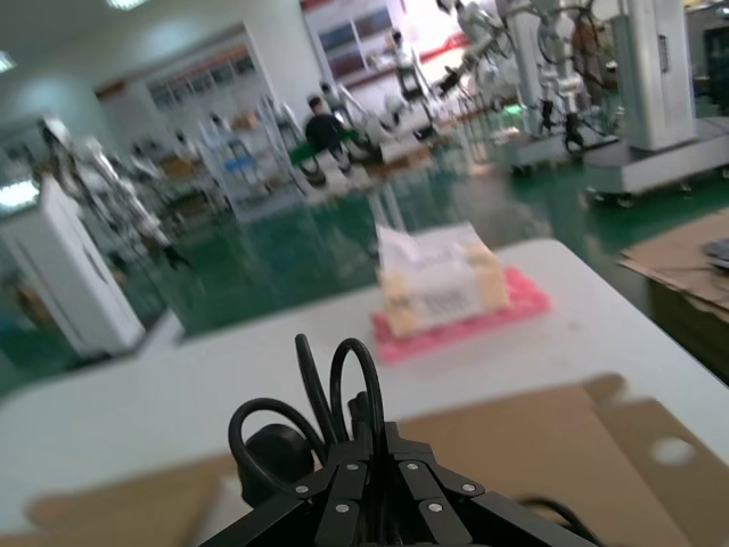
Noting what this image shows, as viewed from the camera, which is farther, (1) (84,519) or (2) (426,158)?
(2) (426,158)

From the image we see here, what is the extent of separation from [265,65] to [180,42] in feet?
3.932

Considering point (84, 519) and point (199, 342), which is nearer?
point (84, 519)

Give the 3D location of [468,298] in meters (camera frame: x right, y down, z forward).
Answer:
(0.125, 0.027, 0.548)

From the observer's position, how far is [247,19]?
19.117ft

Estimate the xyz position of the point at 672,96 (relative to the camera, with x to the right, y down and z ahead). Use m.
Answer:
(1.383, -0.812, 1.994)

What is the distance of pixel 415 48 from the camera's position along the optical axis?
5.672 m

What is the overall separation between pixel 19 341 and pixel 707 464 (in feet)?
17.648

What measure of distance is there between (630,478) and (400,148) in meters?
1.579

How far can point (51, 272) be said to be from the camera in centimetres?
206.3

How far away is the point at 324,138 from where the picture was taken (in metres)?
5.072

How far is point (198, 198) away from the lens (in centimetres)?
605.2

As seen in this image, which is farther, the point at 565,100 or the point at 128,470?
the point at 565,100

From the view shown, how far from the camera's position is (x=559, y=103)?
2157 mm

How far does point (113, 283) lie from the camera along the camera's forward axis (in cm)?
228.8

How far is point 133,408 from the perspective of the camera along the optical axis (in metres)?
0.720

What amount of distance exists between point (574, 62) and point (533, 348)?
1860 millimetres
